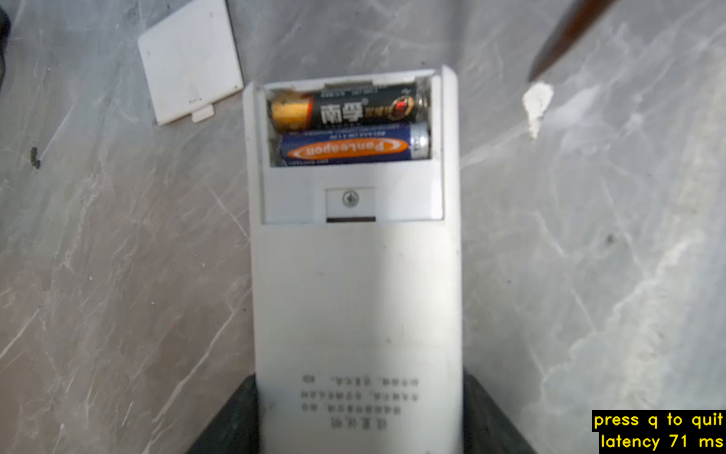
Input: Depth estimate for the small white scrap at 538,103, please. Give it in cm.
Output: about 8.5 cm
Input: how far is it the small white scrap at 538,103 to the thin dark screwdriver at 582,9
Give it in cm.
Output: about 2.3 cm
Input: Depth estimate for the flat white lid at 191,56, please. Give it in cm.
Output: about 12.5 cm
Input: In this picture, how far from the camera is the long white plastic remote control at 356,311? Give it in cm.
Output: about 8.3 cm
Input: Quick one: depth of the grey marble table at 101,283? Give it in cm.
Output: about 16.7 cm
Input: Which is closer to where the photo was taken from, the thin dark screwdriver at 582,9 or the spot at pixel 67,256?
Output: the thin dark screwdriver at 582,9
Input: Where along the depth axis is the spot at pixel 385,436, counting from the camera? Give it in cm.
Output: about 8.4 cm
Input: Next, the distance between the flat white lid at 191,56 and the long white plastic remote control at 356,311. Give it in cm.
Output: about 11.9 cm
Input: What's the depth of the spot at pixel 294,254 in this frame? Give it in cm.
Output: about 8.5 cm
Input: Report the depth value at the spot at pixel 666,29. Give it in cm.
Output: about 7.3 cm
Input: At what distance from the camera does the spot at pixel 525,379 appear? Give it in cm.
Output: about 9.1 cm
